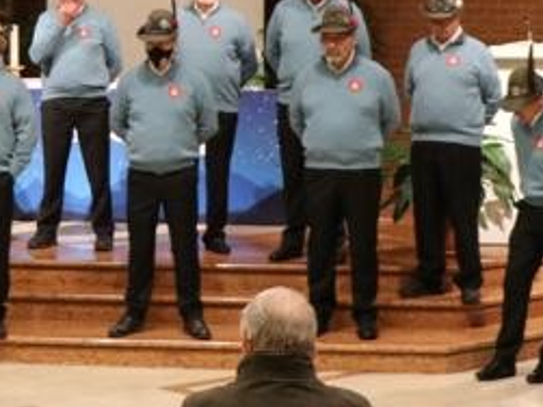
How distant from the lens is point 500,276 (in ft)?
38.4

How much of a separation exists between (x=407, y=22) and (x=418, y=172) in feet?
22.1

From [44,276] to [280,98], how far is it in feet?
5.72

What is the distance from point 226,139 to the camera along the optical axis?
39.6ft

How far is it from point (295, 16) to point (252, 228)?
72.1 inches

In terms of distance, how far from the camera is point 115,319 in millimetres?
11240

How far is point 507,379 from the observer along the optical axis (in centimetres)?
1061

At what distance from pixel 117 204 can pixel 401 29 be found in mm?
4871

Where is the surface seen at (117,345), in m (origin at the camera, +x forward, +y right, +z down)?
(10.74, -0.76, 0.71)

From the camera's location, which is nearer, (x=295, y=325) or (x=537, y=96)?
(x=295, y=325)

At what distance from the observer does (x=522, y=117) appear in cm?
1028

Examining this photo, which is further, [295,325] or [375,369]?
[375,369]

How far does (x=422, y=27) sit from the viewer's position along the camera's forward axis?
17.5 meters

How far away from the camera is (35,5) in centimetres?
1815

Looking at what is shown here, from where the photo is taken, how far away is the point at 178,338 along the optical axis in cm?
1086

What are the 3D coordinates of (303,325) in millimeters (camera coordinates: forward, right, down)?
(5064, 74, 285)

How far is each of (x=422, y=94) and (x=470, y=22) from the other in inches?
258

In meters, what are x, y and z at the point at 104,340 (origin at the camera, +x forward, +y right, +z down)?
(10.82, -0.84, 0.69)

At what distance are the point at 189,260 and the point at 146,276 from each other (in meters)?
0.25

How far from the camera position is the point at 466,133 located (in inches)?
431
